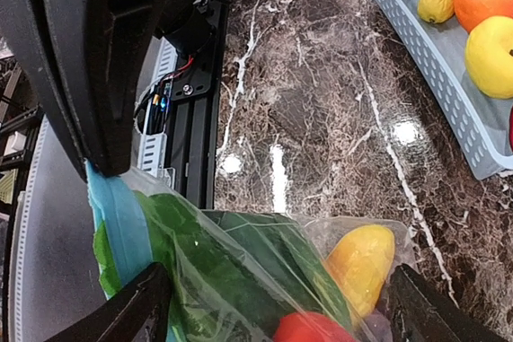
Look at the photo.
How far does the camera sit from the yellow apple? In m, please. About 0.214 meters
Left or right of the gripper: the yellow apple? Right
